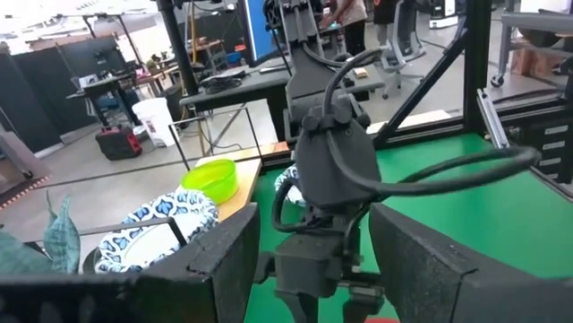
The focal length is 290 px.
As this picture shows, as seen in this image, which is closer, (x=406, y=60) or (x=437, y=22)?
(x=406, y=60)

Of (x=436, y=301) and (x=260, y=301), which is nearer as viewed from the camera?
(x=436, y=301)

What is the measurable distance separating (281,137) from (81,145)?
200.91 inches

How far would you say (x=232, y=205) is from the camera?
1.889 feet

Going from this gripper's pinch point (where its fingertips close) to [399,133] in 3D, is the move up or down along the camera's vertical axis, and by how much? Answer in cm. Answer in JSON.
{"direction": "up", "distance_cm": 9.8}

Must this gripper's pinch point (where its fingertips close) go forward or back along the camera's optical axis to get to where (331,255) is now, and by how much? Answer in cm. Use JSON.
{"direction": "forward", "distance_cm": 11.3}

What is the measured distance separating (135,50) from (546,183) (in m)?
5.244

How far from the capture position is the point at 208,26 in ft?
14.244

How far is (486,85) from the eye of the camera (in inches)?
25.15

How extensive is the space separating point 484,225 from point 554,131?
1.421 feet

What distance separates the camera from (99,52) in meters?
4.139

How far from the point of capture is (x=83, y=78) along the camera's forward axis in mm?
4135

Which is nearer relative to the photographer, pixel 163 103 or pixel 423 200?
pixel 423 200

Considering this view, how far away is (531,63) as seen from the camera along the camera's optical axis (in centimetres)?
300.6

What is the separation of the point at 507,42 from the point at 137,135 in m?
4.581

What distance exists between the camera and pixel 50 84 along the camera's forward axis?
4.469m

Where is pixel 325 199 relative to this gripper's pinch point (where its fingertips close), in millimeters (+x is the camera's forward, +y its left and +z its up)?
(106, -17, -7)

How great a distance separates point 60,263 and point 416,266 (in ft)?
1.307

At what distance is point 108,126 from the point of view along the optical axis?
13.734 ft

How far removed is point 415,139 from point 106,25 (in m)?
5.204

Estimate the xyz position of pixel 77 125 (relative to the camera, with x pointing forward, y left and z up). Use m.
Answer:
(4.825, 3.554, 0.656)

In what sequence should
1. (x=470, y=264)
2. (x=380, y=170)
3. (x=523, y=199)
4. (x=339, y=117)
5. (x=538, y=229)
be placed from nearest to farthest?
(x=470, y=264), (x=339, y=117), (x=538, y=229), (x=523, y=199), (x=380, y=170)

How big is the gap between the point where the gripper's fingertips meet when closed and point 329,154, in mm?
114

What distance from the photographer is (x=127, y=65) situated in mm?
4385

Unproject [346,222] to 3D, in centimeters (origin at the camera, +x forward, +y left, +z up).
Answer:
(23.5, -4.6, -4.7)

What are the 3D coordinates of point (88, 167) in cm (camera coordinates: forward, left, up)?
(390.3, 272.6, -4.1)

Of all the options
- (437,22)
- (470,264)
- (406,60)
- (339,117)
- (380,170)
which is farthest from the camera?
(437,22)
